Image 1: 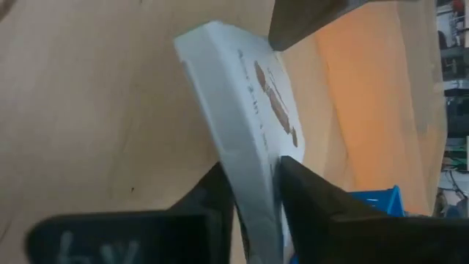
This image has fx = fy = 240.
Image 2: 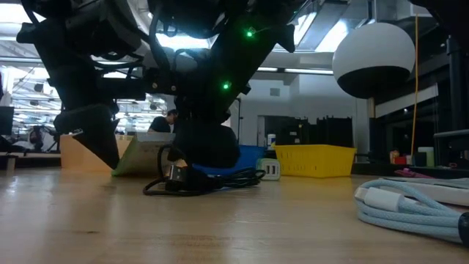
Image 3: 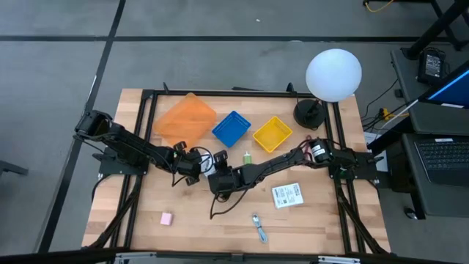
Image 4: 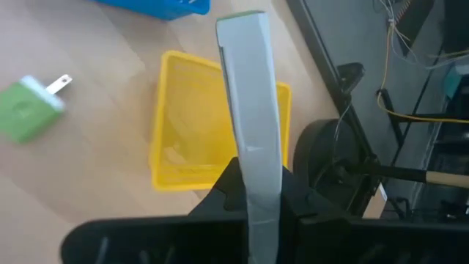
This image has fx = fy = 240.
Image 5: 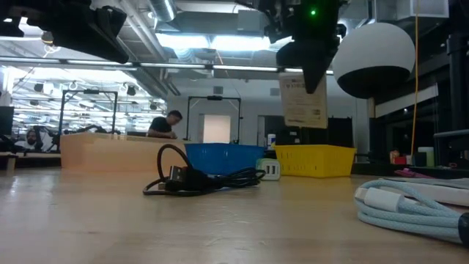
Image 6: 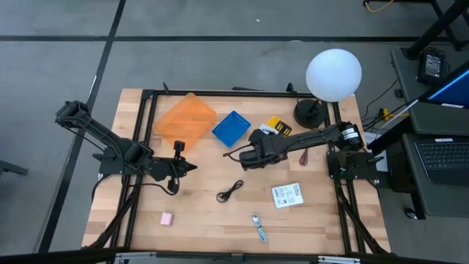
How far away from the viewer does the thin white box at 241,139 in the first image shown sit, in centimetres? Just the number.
8.1
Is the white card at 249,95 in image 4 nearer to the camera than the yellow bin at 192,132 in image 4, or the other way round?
white card
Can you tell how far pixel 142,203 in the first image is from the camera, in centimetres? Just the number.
10.9
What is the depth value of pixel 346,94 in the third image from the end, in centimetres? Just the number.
41.4
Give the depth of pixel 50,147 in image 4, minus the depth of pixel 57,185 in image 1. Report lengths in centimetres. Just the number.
10.5
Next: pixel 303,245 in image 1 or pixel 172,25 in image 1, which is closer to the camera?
pixel 303,245 in image 1
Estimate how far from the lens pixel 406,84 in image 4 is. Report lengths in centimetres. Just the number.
301.3
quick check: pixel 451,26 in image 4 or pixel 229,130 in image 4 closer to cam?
pixel 229,130 in image 4
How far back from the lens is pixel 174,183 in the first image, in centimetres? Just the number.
12.0
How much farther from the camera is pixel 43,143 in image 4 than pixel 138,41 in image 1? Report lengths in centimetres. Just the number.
8.2
